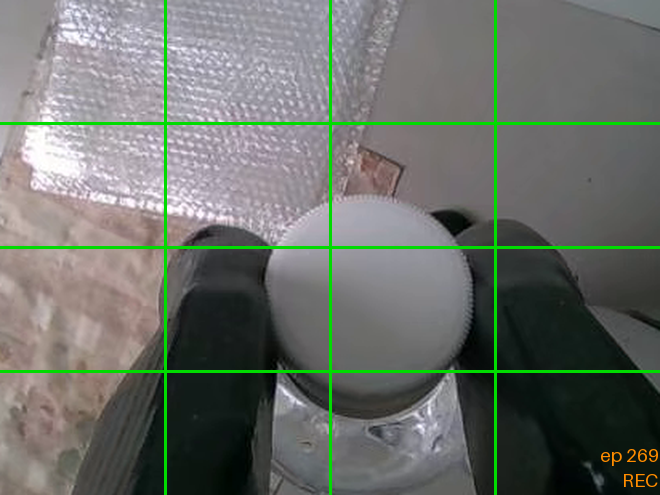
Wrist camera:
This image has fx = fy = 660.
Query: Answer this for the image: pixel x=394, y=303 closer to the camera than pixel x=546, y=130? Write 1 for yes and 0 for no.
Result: 1
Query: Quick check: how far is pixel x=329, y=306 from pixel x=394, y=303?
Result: About 0.8cm, straight-line.
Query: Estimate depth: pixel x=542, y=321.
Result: Roughly 7.0cm.
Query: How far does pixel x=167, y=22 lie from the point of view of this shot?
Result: 60.9cm.
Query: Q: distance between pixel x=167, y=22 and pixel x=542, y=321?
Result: They're about 60.9cm apart.
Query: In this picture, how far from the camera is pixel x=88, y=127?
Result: 63.8cm, roughly.
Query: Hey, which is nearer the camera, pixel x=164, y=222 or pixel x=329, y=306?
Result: The closer one is pixel x=329, y=306.
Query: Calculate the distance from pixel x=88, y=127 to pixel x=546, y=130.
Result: Estimated: 44.0cm.
